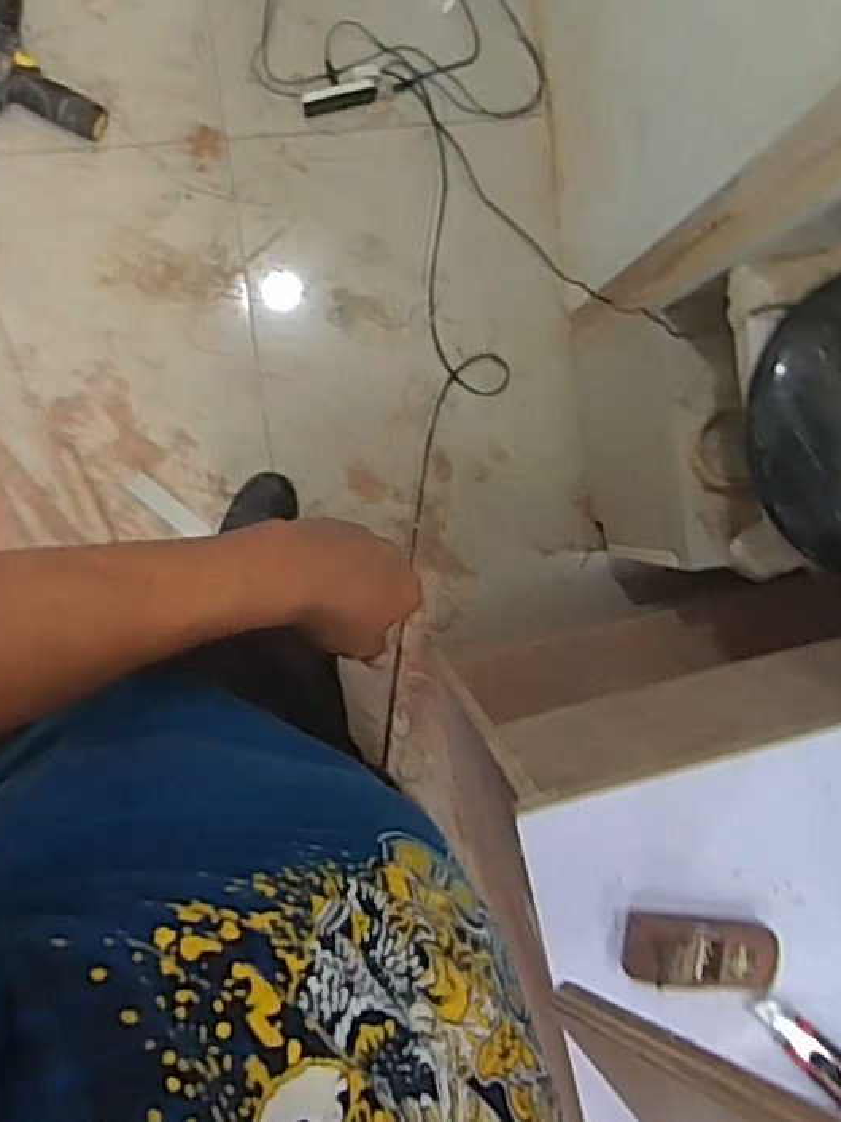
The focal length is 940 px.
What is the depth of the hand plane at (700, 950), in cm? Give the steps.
Endpoints: (621, 946), (779, 960)
Real span ≈ 11.6 cm
Apparent span = sqrt((779 - 621)^2 + (960 - 946)^2) = 159 px
Depth = focal length * real span / apparent span = 940 * 11.6 / 159 = 68.6 cm
